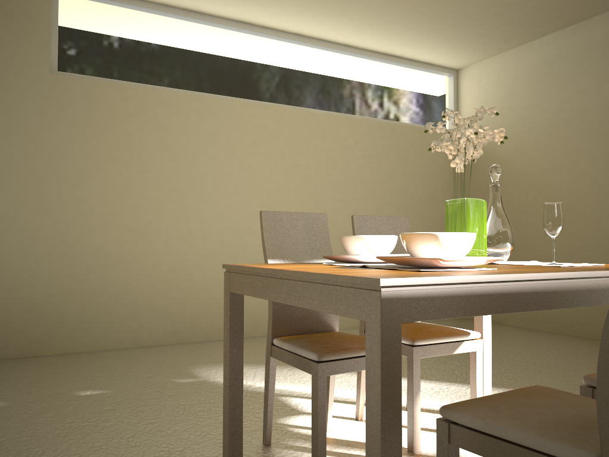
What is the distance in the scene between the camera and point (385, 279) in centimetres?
117

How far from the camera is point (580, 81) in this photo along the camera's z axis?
16.5 feet

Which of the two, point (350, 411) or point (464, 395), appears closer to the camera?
point (350, 411)

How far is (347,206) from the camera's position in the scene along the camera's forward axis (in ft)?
17.9

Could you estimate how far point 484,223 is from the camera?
2004 millimetres

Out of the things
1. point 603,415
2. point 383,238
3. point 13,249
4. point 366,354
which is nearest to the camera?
point 603,415

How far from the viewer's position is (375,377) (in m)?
1.18

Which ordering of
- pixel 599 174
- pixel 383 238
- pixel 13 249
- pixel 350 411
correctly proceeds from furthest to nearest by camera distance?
pixel 599 174 > pixel 13 249 > pixel 350 411 > pixel 383 238

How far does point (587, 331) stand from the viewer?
193 inches

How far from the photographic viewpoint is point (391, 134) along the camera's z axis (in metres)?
5.78

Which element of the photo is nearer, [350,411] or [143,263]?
[350,411]

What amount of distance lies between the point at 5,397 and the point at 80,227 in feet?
5.14

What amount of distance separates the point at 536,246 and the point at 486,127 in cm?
374

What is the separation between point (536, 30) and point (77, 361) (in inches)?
201

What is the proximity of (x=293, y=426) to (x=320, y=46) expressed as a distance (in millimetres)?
4116

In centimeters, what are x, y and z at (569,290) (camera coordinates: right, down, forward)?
(75, 18, 150)

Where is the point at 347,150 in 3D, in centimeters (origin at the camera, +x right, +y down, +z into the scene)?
(45, -81, 549)

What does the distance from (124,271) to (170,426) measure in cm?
214

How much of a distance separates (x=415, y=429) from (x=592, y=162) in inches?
149

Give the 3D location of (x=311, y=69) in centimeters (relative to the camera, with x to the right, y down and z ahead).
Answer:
(8, -163, 544)

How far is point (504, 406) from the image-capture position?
49.3 inches

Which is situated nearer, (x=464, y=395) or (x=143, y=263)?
(x=464, y=395)

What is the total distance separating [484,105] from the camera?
238 inches
